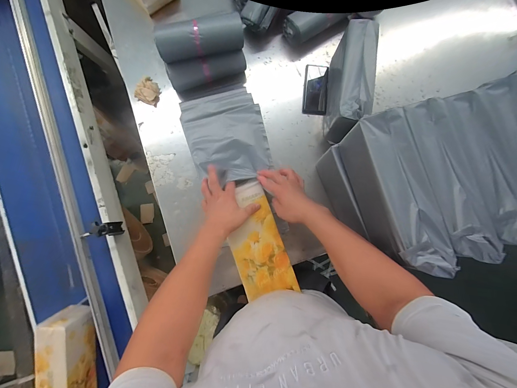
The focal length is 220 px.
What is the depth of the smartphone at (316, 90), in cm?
74.2
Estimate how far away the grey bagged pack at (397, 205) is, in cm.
47.7
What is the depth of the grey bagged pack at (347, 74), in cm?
66.3
